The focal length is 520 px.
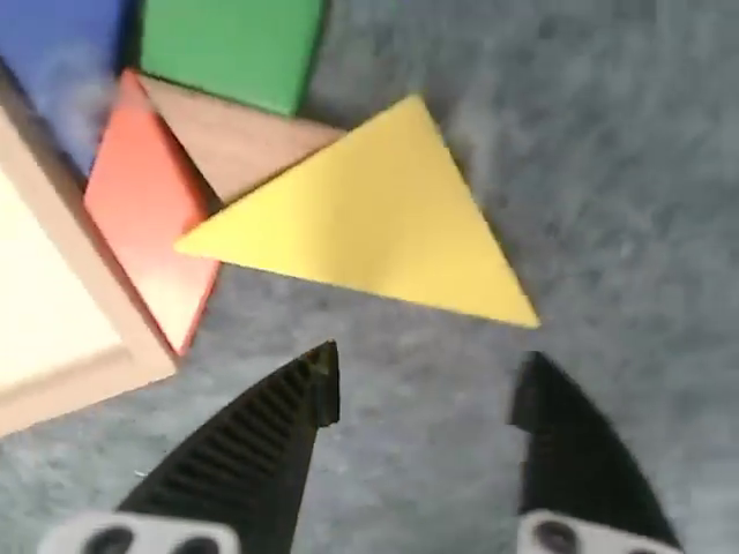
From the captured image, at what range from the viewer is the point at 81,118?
0.397 feet

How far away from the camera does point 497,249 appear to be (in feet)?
0.426

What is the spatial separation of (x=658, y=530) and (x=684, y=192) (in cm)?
8.7

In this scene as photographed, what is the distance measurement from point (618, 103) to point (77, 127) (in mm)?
126

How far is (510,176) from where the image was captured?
0.130 metres

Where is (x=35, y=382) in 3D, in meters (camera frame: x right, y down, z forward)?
(-0.101, 0.031, 0.152)

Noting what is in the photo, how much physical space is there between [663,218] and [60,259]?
0.524 feet

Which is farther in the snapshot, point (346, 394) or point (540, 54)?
point (346, 394)

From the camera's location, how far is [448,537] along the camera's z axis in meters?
0.184

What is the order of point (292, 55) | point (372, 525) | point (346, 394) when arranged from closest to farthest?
point (292, 55) → point (346, 394) → point (372, 525)

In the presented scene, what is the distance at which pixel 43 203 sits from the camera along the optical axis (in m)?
0.129

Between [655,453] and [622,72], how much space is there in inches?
4.56

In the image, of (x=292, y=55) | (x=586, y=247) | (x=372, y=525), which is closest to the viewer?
(x=292, y=55)

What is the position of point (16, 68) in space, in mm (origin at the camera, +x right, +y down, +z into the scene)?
(-81, -47, 116)

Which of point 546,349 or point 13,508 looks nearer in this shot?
point 546,349

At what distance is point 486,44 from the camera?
119 millimetres

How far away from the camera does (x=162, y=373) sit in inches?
5.88

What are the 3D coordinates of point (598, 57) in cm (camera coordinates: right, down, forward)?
(4.9, -5.0, 11.8)

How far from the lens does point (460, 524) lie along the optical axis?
0.181 metres

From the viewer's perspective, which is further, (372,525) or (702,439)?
(372,525)

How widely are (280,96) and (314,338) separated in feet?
0.225

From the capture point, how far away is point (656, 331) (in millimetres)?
147

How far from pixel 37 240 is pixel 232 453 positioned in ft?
0.304
